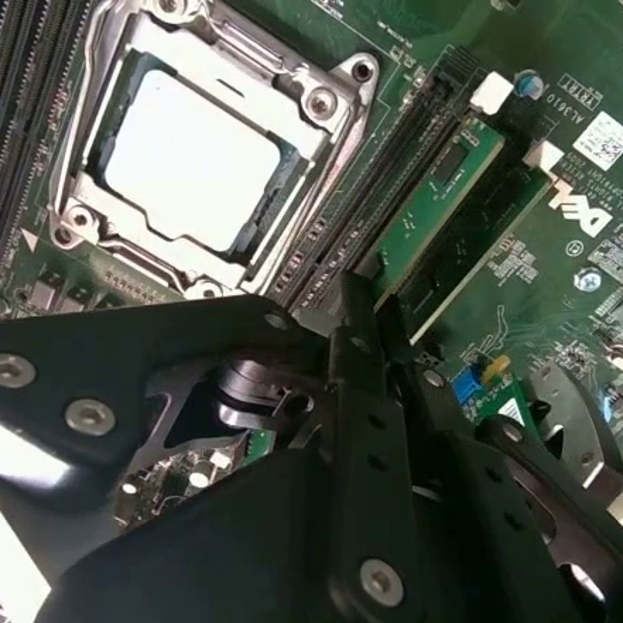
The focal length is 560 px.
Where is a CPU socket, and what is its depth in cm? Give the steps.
Pixel: (206, 141)
Edges: (73, 105), (329, 193)
Size in pixels = sqrt((329 - 73)^2 + (193 - 105)^2) = 271 px
Real size ≈ 7.8 cm
Distance from the camera = focal length * real size / size in pixels = 560 * 7.8 / 271 = 16.1 cm
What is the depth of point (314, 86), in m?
0.150
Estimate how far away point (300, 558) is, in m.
0.071
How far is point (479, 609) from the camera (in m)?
0.074
